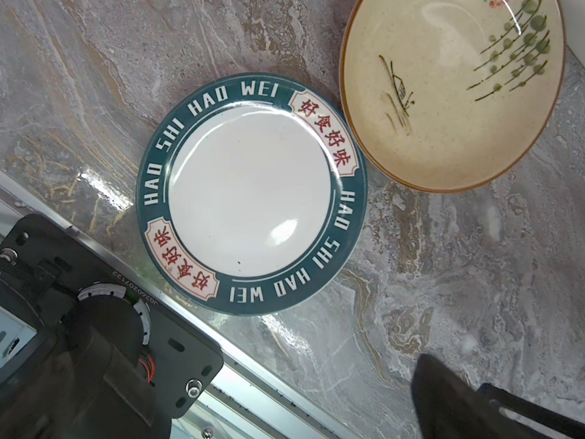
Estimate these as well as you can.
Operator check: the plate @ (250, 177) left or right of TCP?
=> right
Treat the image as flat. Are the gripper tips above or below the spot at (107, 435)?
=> above
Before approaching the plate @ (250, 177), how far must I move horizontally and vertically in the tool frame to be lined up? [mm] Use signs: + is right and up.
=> (11, -45)
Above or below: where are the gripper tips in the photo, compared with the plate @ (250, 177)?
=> below
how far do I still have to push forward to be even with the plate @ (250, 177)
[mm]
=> 196
